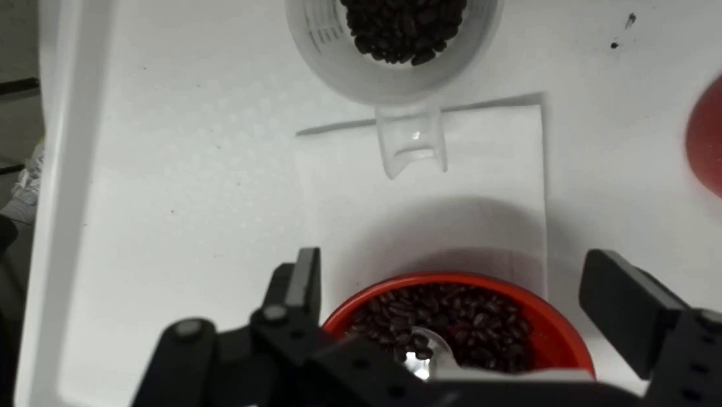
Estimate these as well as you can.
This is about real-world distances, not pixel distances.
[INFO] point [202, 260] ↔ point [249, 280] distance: 3.6 centimeters.
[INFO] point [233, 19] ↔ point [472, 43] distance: 13.4 centimeters.
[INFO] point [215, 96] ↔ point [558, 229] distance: 22.4 centimeters.
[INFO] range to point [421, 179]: 29.3 centimeters.
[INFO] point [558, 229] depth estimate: 29.5 centimeters.
